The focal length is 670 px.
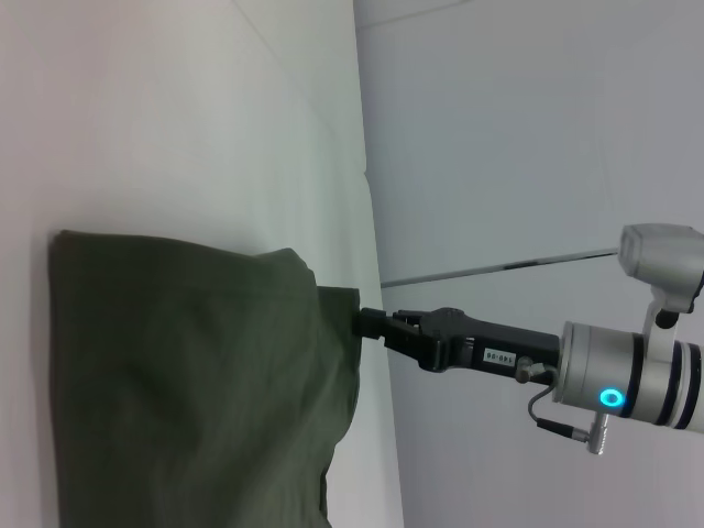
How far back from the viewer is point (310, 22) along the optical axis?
0.725 metres

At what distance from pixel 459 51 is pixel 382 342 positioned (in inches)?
16.31

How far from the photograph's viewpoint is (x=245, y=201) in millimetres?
473

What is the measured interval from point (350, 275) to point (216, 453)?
449 millimetres

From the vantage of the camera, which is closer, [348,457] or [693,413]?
[693,413]

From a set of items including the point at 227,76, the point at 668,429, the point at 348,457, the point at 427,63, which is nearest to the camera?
the point at 227,76

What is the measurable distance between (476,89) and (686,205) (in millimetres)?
298

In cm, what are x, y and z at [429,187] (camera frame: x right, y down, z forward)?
(11.3, -10.8, 89.3)

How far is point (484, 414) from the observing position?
0.826m

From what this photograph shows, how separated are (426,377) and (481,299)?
121 millimetres

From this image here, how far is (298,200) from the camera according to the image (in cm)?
58.9

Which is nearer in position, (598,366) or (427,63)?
(598,366)

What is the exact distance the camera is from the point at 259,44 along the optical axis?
55.0 cm

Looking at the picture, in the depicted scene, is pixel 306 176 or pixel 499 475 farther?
pixel 499 475

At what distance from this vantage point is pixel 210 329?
0.287 m

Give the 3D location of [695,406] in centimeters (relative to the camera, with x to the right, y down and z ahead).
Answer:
(25.5, 10.0, 49.1)

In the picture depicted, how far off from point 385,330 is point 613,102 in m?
0.486

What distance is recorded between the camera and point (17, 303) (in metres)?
0.248

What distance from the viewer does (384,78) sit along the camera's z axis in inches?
37.15

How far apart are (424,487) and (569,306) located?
285 millimetres

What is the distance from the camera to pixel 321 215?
25.68 inches

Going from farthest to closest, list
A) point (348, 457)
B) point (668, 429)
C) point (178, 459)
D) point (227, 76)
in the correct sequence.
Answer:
point (668, 429)
point (348, 457)
point (227, 76)
point (178, 459)

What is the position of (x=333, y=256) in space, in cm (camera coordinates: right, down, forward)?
(-1.1, -1.2, 67.3)
